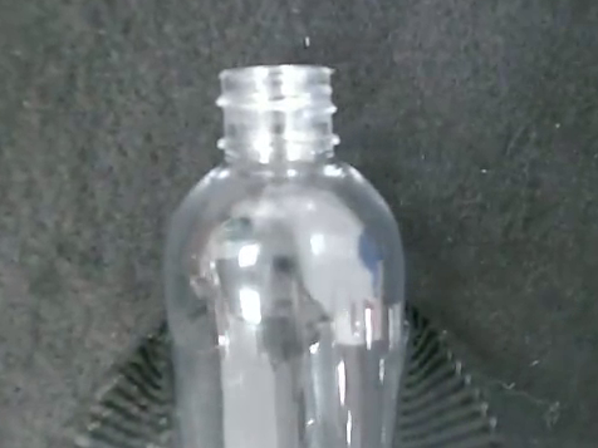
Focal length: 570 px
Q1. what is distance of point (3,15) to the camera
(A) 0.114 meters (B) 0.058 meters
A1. (A) 0.114 meters

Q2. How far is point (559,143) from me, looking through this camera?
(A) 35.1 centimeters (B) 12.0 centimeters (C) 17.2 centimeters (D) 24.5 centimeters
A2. (B) 12.0 centimeters

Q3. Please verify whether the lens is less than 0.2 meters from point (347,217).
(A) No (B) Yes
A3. (B) Yes

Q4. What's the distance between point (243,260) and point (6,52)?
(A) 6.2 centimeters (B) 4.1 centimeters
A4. (A) 6.2 centimeters

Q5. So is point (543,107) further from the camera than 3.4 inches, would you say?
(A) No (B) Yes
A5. (B) Yes

